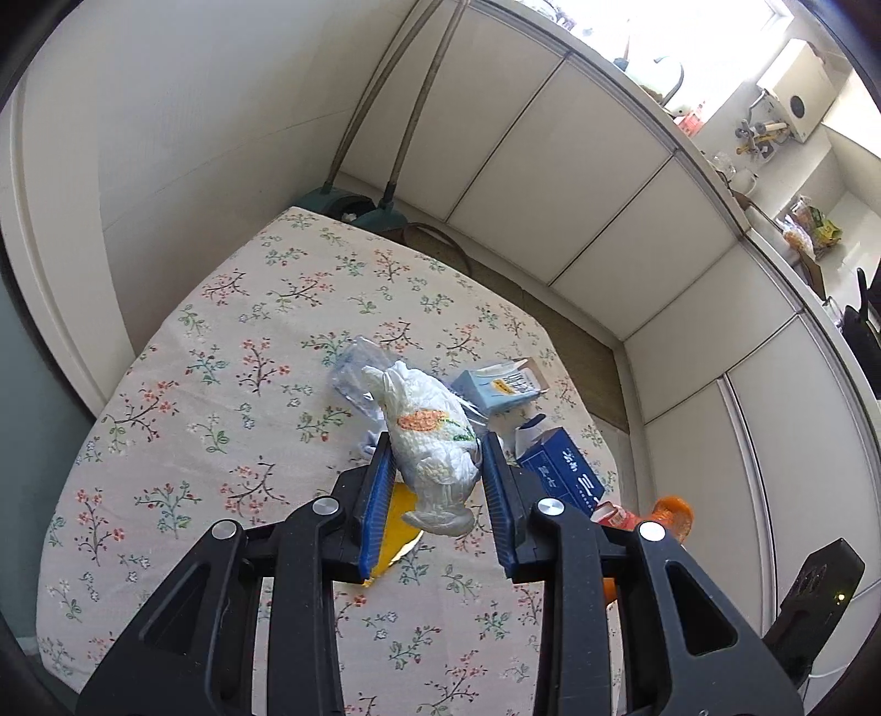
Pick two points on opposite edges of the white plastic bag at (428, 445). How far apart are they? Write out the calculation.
Actual span: about 2.8 cm
Edges: (395, 455), (474, 434)
Span in pixels = sqrt((474 - 395)^2 + (455 - 434)^2) = 82 px
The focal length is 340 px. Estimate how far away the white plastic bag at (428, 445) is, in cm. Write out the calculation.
Depth = focal length * actual span / span in pixels = 340 * 2.8 / 82 = 11.6 cm
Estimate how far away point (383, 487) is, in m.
0.093
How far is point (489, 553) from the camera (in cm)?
28.9
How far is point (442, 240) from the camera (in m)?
1.037
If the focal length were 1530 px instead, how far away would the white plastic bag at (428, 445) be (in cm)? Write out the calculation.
Depth = focal length * actual span / span in pixels = 1530 * 2.8 / 82 = 52.2 cm
